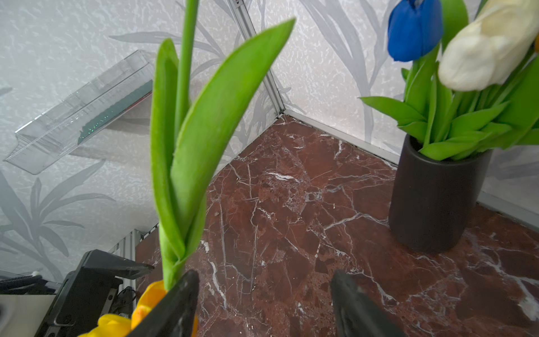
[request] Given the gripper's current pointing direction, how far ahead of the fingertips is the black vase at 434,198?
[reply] It's 12.3 cm.
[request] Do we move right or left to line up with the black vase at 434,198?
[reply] Confirmed: right.
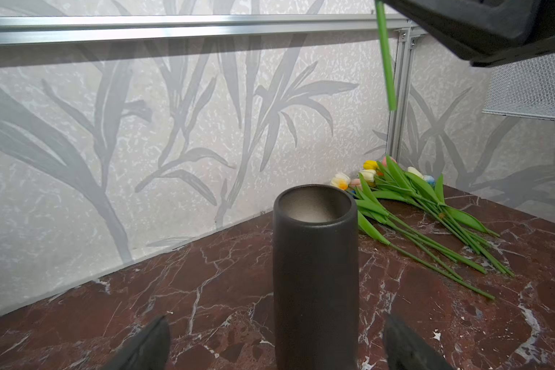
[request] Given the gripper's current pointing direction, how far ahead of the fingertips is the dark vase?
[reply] It's 8.8 cm.
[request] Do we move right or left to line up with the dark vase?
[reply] Confirmed: right.
